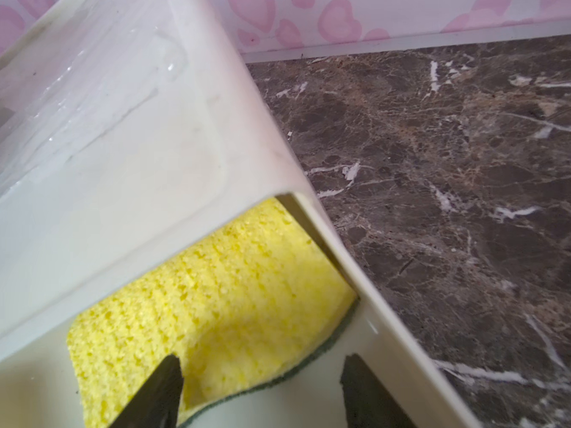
Query: the camera and the sponge at 208,300 less than 5 cm apart? Answer in JSON.
Result: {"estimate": false}
Query: the camera and the spot at pixel 272,17 less than 20 cm apart? Answer in JSON.
Result: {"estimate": false}
Query: the camera and the spot at pixel 133,11 less than 7 cm apart? Answer in JSON.
Result: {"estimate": false}
Query: the camera and the spot at pixel 61,226 less than 3.7 cm apart? Answer in JSON.
Result: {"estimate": false}
Query: the camera and the spot at pixel 558,31 less than 70 cm apart? Answer in JSON.
Result: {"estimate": true}
Query: the camera and the spot at pixel 515,53 less than 58 cm apart? Answer in JSON.
Result: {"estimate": true}
